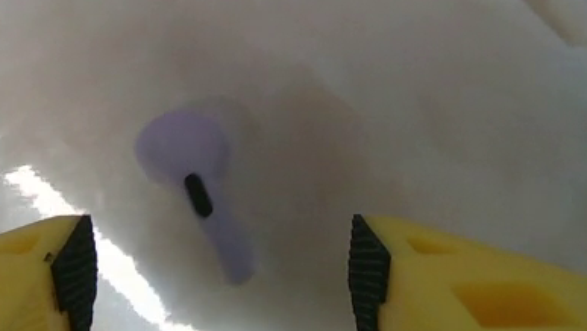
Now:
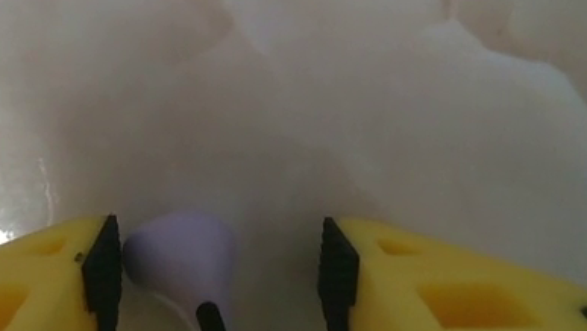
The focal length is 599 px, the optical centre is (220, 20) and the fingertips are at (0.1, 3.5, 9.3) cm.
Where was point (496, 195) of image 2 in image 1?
[453, 91]
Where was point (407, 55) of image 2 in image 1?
out of view
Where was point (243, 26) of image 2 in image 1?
out of view
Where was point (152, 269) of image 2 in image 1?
[154, 164]
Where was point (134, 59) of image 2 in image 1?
out of view
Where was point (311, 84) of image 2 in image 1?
[285, 6]
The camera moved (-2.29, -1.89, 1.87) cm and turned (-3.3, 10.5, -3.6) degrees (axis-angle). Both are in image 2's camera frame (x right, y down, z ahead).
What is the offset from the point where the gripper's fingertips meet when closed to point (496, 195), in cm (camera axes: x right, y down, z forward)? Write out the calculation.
In image 1: (453, 91)
Lens distortion: small
Corrected for the turn = (453, 91) rotated by (3.3, -10.5, 3.6) degrees = (329, 64)
Shift in x = 329 - 496 = -167 px
Pixels from centre = 329 - 220 = 109 px
Depth = (focal length × move right - pixels from centre × move ahead) / shift = (599 × (-2.29) - 109 × 1.87) / (-167) = (-1371.71 - 203.83) / (-167) = -1575.54 / (-167) = 9.4 cm
Right of the camera = (x - centre x) × depth / focal length = (496 - 220) × 9.4 / 599 = 4.3 cm
Down from the camera = (y - centre y) × depth / focal length = (195 - 20) × 9.4 / 599 = 2.7 cm
Offset = (right, down, depth) - fingertips = (4.3, 2.7, 9.4) - (0.1, 3.5, 9.3) = (4.2, -0.8, 0.1) cm
Between the fingers? maybe
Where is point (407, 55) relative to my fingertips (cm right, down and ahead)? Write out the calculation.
In image 1: out of view, so can't triangulate
Depth by eye ≈ 9.3 cm
Right of the camera = (x - centre x) × depth / focal length = (407 - 220) × 9.3 / 599 = 2.9 cm
Down from the camera = (y - centre y) × depth / focal length = (55 - 20) × 9.3 / 599 = 0.5 cm
Offset = (right, down, depth) - fingertips = (2.9, 0.5, 9.3) - (0.1, 3.5, 9.3) = (2.8, -3.0, 0.0) cm
Between the fingers? no
